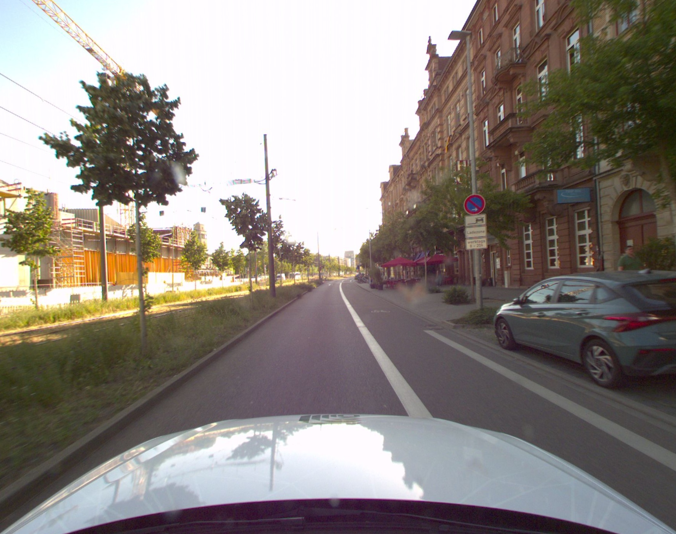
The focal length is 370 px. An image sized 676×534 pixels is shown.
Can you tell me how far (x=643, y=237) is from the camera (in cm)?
1400

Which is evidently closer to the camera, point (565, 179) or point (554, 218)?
point (565, 179)

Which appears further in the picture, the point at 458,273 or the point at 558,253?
the point at 458,273

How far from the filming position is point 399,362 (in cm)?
665

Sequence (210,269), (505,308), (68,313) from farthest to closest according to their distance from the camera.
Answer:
(210,269) → (68,313) → (505,308)

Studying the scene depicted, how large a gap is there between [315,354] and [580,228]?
52.2ft

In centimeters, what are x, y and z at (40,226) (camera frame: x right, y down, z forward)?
(-1334, -178, 1617)

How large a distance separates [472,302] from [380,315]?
5.09m

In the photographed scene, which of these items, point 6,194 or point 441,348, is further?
point 6,194

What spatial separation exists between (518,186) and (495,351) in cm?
1516

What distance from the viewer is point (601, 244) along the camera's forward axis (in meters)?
15.6

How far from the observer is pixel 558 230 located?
1866 cm

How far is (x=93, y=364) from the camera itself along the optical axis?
18.1 ft

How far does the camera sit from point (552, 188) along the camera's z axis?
17715 mm

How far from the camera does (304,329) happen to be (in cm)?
1098

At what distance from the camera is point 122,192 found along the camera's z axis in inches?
265

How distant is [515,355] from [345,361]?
3175 millimetres

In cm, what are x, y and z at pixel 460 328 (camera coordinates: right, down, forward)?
(341, 171, 1053)

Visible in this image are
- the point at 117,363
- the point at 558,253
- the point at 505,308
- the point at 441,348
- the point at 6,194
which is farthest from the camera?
the point at 6,194

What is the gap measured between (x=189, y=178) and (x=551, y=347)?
7208 millimetres

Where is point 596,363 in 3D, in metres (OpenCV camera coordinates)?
(3.43, 1.27, 5.04)

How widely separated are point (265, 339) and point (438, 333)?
461cm

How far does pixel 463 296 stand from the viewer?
17024 mm
